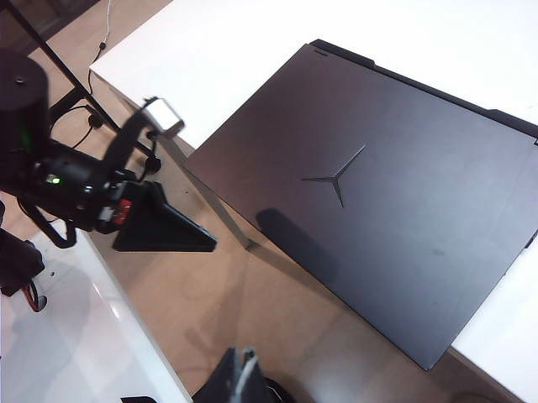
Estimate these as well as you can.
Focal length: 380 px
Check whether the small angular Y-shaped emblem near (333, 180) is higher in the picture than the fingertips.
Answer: Yes.
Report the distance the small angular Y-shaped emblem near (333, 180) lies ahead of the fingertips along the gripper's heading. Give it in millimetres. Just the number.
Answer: 302
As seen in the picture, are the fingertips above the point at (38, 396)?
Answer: Yes.
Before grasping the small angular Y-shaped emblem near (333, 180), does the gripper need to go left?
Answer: No.
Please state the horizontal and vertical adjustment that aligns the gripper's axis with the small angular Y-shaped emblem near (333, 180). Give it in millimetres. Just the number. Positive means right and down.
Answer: (67, 115)
